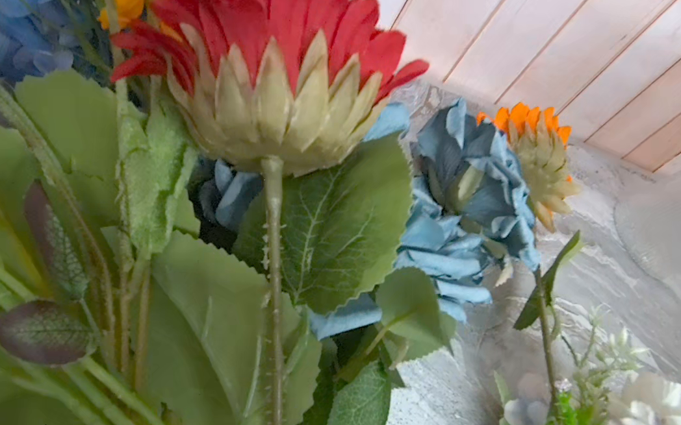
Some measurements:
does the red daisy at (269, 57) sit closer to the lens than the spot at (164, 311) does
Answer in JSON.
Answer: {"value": true}
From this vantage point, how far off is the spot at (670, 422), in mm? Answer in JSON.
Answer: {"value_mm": 184}
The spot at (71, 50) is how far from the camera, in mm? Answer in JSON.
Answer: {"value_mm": 220}
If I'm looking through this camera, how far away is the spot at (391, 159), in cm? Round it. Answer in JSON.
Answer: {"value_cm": 16}
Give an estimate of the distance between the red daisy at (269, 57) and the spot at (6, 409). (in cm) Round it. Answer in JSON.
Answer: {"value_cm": 13}
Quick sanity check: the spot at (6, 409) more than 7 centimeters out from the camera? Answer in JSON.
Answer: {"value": true}
